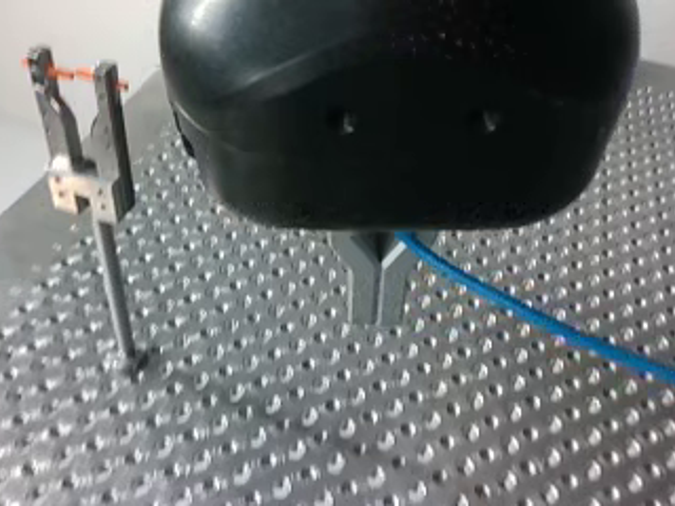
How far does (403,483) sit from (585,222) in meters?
0.256

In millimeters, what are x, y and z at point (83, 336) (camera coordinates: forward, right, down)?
(347, -139, 46)

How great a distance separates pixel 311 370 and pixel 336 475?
0.062m

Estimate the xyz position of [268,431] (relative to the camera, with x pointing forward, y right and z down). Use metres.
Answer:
(0.317, -0.034, 0.089)

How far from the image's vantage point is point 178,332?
357mm

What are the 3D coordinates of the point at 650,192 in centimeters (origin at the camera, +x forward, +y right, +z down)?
(49.9, 24.0, -4.6)

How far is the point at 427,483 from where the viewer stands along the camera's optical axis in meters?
0.305

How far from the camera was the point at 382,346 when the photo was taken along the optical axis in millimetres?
364

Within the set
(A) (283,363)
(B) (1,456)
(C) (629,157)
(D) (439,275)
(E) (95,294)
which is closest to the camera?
(B) (1,456)

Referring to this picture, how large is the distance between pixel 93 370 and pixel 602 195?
37.9cm

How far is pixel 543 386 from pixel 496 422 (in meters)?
0.038

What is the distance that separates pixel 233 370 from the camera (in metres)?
0.342

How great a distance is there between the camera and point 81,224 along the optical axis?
41.3 cm

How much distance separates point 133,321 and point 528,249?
10.24 inches

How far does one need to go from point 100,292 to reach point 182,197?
0.321ft

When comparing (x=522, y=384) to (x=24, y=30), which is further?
(x=24, y=30)

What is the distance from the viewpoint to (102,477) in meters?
0.290

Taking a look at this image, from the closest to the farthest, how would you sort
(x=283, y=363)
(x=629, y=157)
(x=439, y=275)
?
(x=283, y=363)
(x=439, y=275)
(x=629, y=157)

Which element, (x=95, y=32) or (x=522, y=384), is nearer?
(x=522, y=384)

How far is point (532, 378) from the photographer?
1.171ft

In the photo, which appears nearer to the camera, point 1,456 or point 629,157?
point 1,456

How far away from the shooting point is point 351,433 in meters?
0.321

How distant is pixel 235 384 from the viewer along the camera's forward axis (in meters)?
0.335
